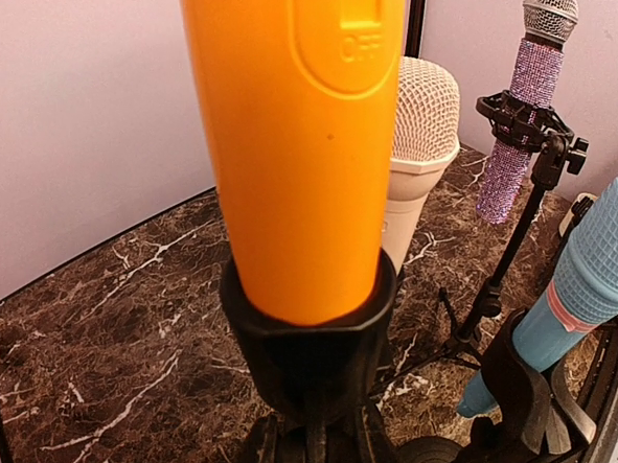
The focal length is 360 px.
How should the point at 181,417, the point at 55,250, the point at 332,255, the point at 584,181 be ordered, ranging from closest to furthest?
the point at 332,255, the point at 181,417, the point at 55,250, the point at 584,181

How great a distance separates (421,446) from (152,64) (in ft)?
2.14

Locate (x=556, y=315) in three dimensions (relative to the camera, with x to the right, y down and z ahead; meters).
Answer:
(0.118, 0.039, 0.139)

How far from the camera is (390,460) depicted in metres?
0.06

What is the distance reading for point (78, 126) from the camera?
467mm

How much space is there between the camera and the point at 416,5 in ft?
2.68

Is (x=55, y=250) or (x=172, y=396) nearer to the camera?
(x=172, y=396)

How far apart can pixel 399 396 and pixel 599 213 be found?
0.34m

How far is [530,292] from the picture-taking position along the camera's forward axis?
49.4 centimetres

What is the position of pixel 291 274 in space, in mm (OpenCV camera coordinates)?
(-3, 8, 64)

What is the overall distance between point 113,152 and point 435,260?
22.03 inches

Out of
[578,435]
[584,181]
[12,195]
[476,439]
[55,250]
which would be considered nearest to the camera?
[578,435]

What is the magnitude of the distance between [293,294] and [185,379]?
0.40m

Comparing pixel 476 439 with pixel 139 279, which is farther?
pixel 139 279

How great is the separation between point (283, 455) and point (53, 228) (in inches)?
24.46

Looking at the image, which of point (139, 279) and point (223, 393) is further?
point (139, 279)

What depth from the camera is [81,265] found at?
526mm

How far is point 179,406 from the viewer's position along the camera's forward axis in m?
0.37

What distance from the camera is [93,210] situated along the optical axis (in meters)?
0.55

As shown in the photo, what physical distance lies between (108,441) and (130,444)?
30 millimetres

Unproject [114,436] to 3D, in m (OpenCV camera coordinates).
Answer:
(-0.227, 0.237, 0.327)

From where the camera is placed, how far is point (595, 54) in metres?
0.55

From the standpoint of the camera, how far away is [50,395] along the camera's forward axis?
1.156ft
